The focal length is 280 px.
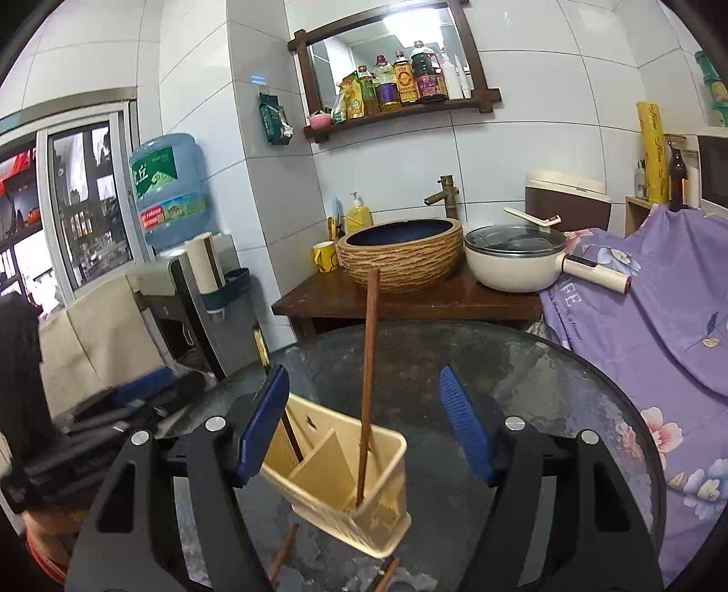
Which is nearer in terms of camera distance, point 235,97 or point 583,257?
point 583,257

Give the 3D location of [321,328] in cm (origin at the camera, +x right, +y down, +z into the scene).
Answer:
(-14.2, 11.5, 93.7)

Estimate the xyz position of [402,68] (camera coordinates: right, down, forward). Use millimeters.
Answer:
(137, -796, 744)

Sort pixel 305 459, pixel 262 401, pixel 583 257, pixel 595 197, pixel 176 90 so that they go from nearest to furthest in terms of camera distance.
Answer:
pixel 262 401
pixel 305 459
pixel 583 257
pixel 595 197
pixel 176 90

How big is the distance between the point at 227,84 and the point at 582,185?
1.178 metres

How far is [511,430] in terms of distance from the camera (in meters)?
0.075

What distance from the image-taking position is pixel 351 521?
12.9cm

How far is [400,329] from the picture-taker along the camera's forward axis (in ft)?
2.005

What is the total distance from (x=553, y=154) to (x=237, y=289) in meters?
1.202

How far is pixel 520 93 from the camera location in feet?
2.292

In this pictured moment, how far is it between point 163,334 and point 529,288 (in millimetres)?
1257

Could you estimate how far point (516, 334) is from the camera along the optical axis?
49.9 cm

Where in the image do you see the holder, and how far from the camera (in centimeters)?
[336, 483], 21.8 centimeters

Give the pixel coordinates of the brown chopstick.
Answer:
(368, 364)

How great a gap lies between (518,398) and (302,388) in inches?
14.53

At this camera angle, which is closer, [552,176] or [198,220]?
[552,176]

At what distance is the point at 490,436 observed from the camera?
0.252 feet

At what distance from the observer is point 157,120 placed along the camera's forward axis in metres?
0.815

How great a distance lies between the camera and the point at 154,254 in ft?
3.084
